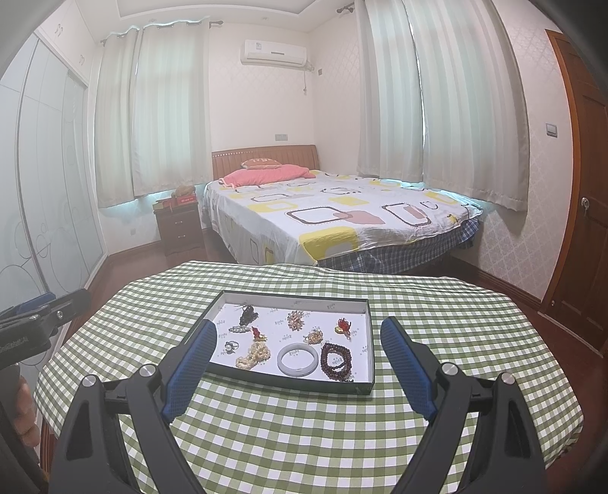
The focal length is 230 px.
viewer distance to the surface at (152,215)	2.2 metres
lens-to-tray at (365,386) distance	0.3 metres
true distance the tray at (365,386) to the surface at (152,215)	2.6 metres
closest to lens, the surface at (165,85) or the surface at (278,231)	the surface at (278,231)
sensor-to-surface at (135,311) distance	0.5 metres
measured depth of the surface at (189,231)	2.1 metres
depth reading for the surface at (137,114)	1.6 metres
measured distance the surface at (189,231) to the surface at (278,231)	1.7 metres
